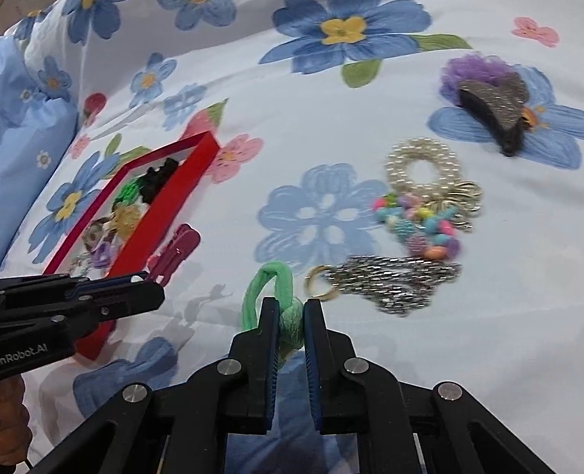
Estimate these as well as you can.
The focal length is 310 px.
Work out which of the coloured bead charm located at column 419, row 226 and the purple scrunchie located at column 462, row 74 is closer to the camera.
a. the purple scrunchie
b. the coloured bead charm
b.
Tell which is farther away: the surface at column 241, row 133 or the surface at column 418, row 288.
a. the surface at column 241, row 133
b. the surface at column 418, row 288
a.
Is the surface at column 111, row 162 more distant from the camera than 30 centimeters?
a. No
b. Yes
b.
